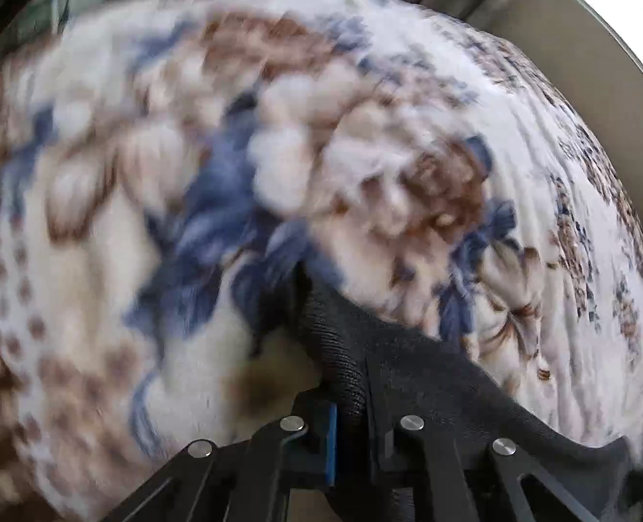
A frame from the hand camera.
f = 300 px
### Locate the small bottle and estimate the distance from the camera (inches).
I can't find the small bottle in this picture.

### depth from camera for the surface at x=380, y=410
Tell me briefly.
Estimated at 3.0in.

### Do you have the blanket in sight? True or false?
true

